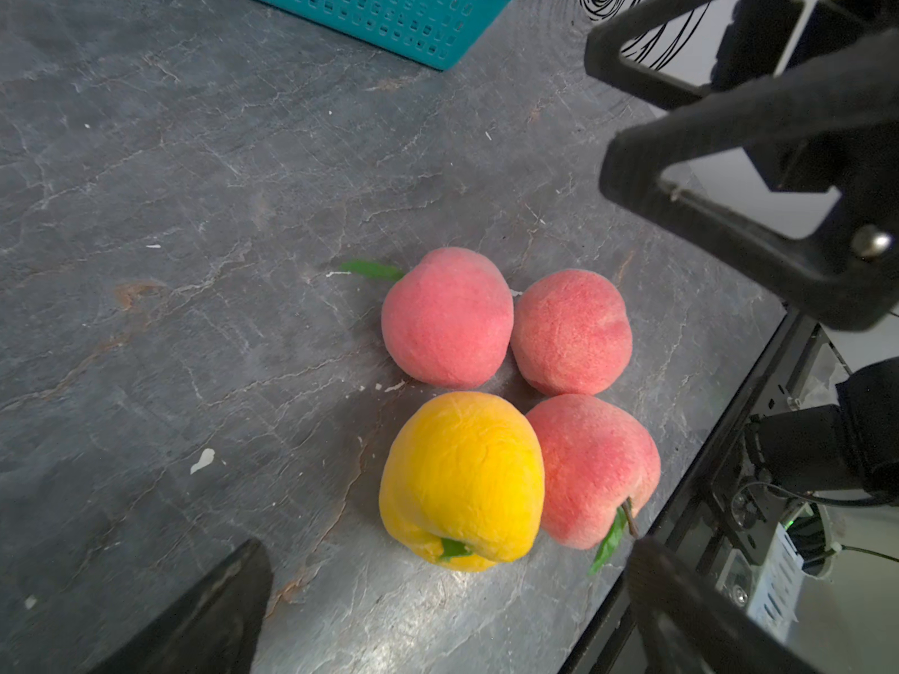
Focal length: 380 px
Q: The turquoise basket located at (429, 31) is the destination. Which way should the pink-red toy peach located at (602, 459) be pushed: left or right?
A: left
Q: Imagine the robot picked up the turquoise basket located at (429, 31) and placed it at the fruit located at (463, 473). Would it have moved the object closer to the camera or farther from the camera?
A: closer
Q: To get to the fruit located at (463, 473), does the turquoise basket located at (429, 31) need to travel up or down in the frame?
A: down
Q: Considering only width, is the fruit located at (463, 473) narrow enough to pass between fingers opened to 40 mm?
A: No.
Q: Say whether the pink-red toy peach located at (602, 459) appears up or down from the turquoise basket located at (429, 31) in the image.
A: down
